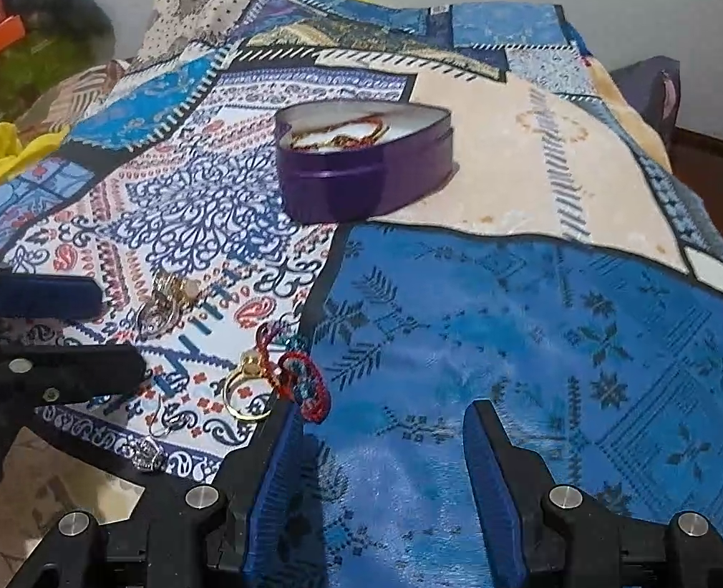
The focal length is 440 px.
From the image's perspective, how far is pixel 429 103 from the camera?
29.8 centimetres

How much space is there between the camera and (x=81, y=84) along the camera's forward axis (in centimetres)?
91.2

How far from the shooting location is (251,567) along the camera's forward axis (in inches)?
2.46

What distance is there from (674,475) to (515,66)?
24.22 inches

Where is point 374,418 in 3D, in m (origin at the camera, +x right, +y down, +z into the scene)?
(0.004, 0.038, 0.131)

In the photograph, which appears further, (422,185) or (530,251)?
(422,185)

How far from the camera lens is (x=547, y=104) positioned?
1.000 ft

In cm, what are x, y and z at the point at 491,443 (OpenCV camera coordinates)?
(2.9, 3.4, 9.4)

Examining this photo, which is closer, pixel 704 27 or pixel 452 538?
pixel 452 538

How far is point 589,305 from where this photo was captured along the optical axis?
0.147 metres

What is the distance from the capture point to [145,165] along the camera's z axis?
0.852 ft

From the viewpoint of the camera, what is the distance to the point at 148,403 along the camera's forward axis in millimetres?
137

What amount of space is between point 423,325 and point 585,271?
72 mm

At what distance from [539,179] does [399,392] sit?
0.152 meters

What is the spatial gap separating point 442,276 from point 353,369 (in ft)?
0.168

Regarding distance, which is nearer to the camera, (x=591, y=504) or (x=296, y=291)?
(x=591, y=504)

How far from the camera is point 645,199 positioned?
0.700ft

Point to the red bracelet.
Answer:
[301, 377]
